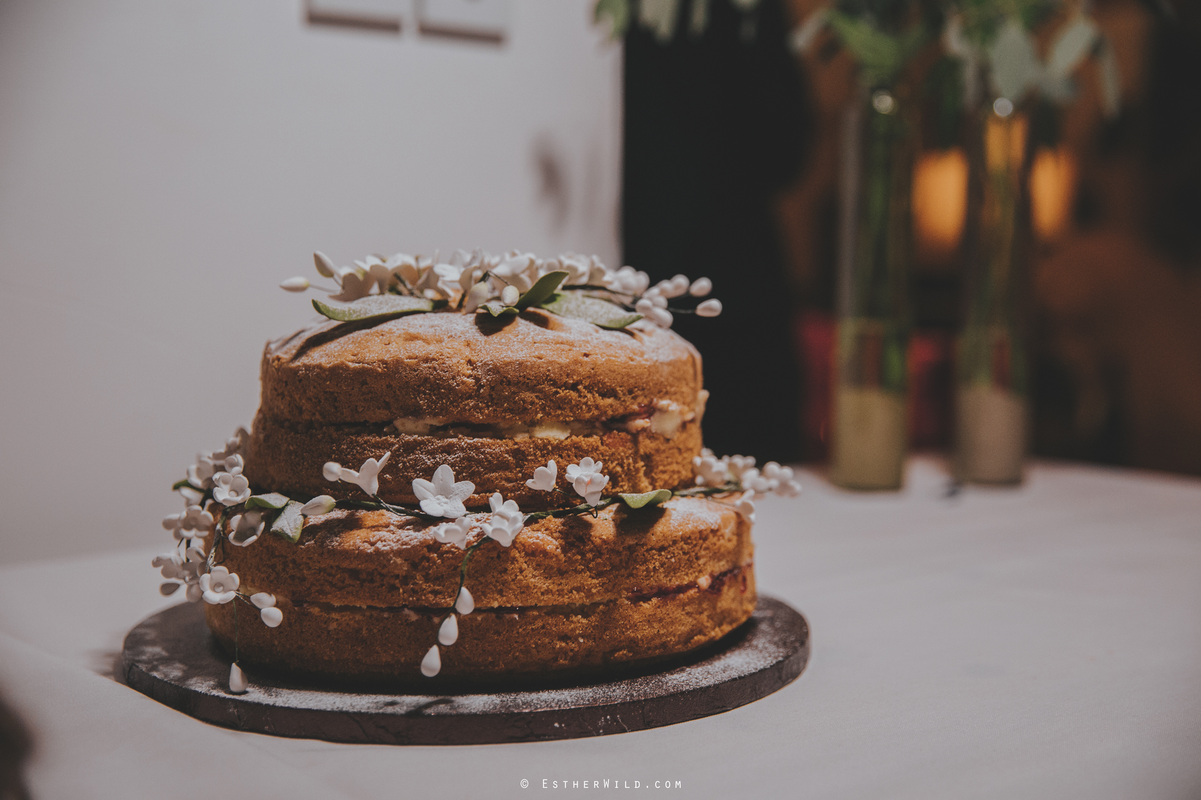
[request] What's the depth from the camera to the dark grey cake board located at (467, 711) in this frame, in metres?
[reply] 0.578 m
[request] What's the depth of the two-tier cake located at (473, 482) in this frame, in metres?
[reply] 0.616 m
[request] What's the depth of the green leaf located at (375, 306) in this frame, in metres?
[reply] 0.654 m
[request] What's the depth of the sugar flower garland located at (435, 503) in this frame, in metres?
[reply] 0.597 m
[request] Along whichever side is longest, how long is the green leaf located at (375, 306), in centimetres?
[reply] 5.5 cm
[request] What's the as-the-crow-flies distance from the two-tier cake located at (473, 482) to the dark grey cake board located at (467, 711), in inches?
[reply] 3.8 in
